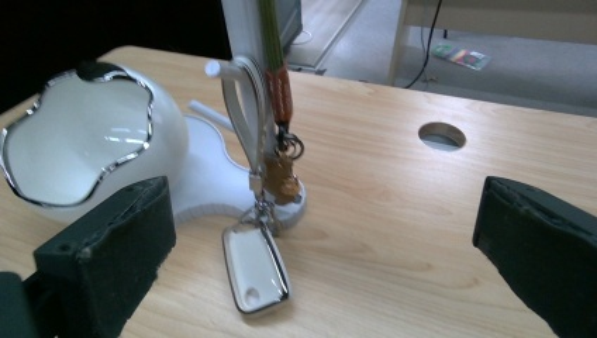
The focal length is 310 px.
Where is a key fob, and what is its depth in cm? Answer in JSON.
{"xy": [258, 276], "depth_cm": 21.4}
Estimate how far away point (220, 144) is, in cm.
32.6
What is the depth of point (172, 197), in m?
0.276
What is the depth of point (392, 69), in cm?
151.6
